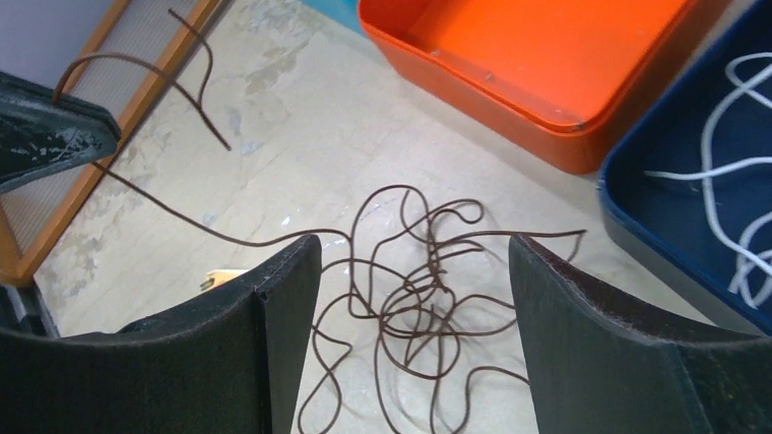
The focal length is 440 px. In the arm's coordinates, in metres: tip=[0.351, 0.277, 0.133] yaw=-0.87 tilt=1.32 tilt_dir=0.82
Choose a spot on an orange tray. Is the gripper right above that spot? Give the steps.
Orange tray: at (545, 35)
Where the gripper would land: (503, 299)
Offset right in the image ≈ 0.045 m
Offset up in the image ≈ 0.169 m
Image right, in the arm's axes = (cos(yaw), sin(yaw)) = (cos(-0.87), sin(-0.87)) = (0.645, -0.764)
Image up, in the arm's axes = (-sin(yaw), cos(yaw)) = (0.764, 0.645)
Move = offset right × image right + offset up × image up = 0.045 × (0.645, -0.764) + 0.169 × (0.764, 0.645) = (0.158, 0.075) m
New position = tip + move = (0.351, 0.277) + (0.158, 0.075) = (0.509, 0.352) m
Distance to move = √(0.158² + 0.075²) = 0.175 m
Lined up (within 0.02 m)? 0.175 ≥ 0.02, so no
